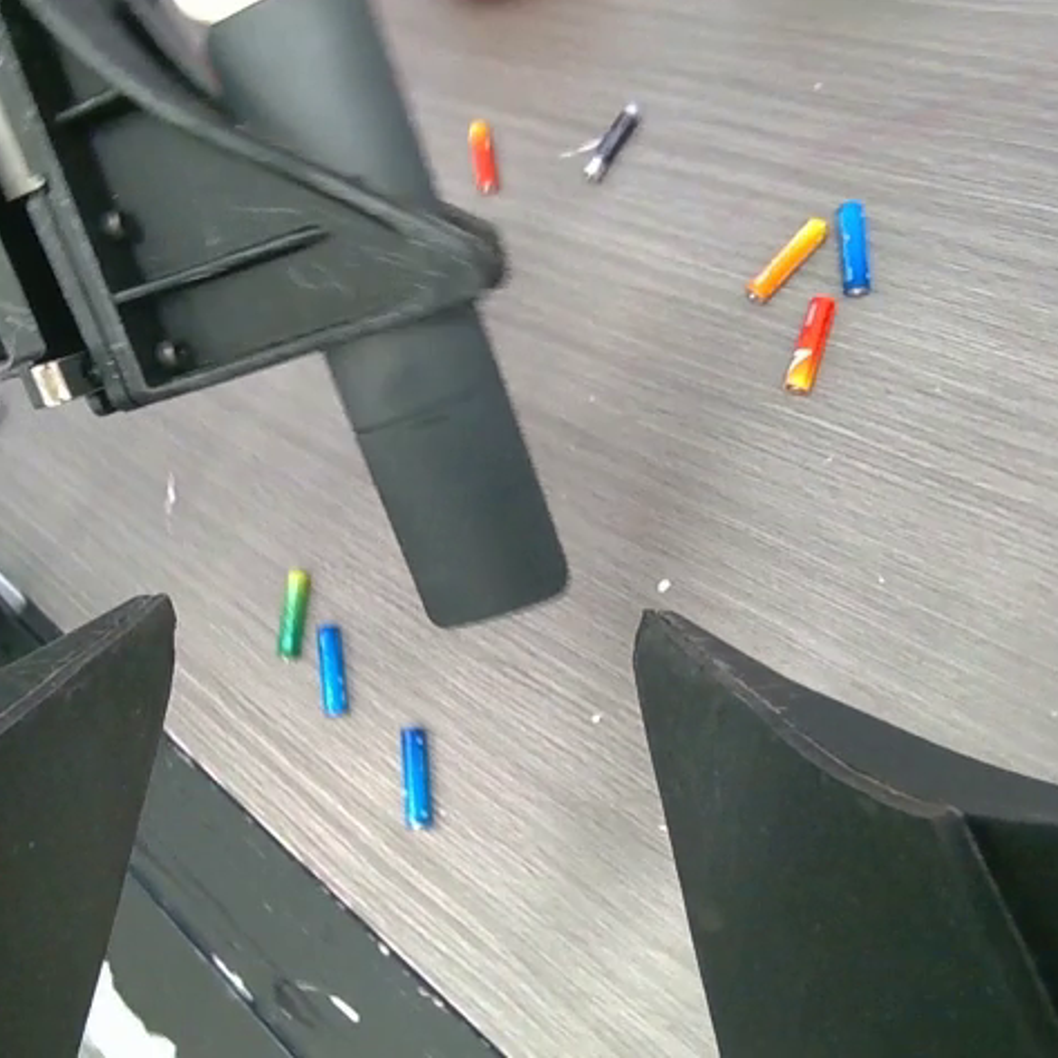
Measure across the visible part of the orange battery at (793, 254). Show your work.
Real size ≈ 4.6 cm
Edges: (752, 300), (824, 221)
Size in the image = √((824 - 752)² + (300 - 221)²) = 107 px
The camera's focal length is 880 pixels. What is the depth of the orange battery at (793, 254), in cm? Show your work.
Distance from the camera = focal length · real size / size in the image = 880 · 4.6 / 107 = 37.8 cm
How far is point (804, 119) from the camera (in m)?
0.406
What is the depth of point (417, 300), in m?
0.189
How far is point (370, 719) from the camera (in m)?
0.403
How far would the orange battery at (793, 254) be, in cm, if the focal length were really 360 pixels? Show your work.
Distance from the camera = focal length · real size / size in the image = 360 · 4.6 / 107 = 15.5 cm
